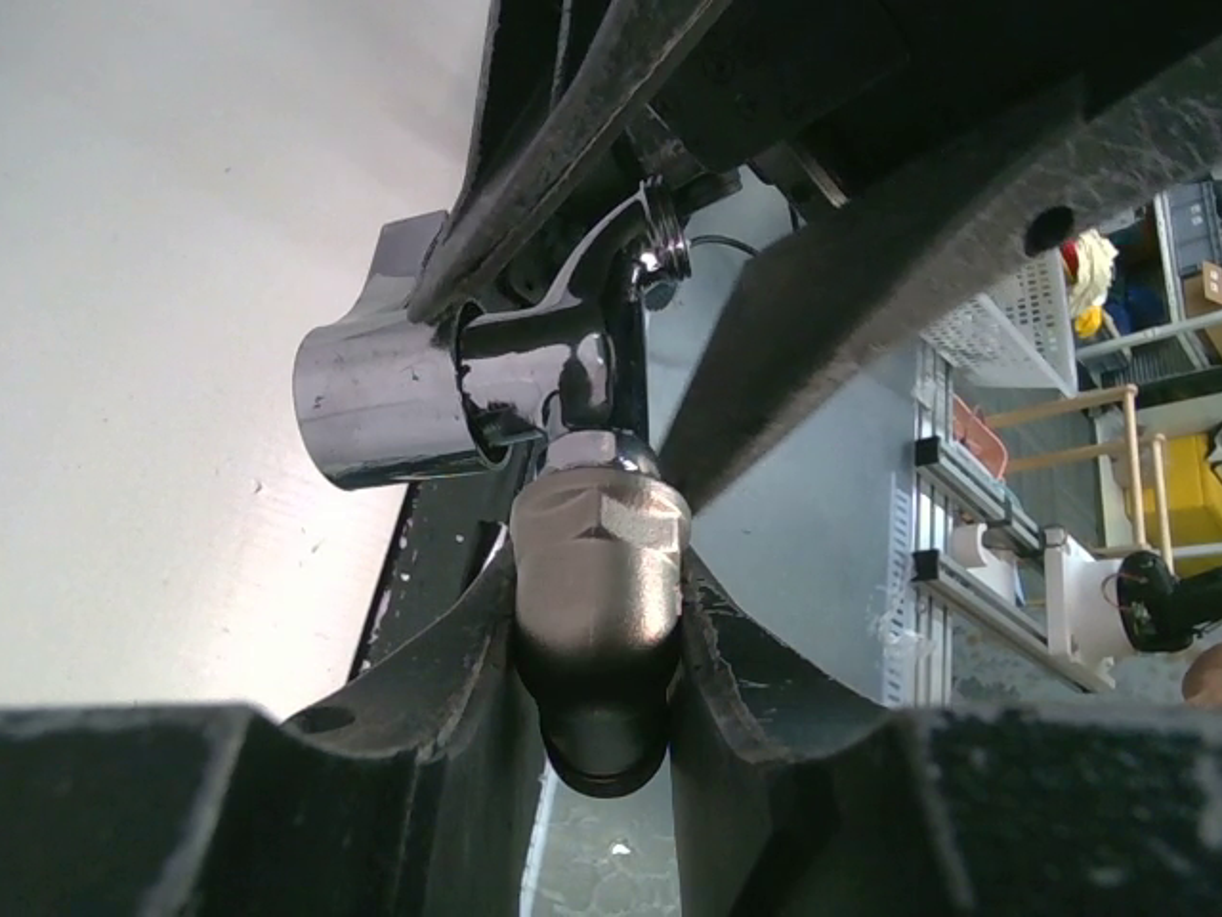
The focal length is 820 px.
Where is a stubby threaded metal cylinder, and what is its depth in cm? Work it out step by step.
Position in the image: (596, 520)
Endpoints: (601, 469), (601, 795)
Span in pixels = 795 − 469 = 326 px
Real span ≈ 4.4 cm
Depth = focal length × real span ÷ span in pixels = 820 × 4.4 ÷ 326 = 11.1 cm
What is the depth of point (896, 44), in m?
0.140
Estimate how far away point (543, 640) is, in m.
0.104
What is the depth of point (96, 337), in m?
0.336
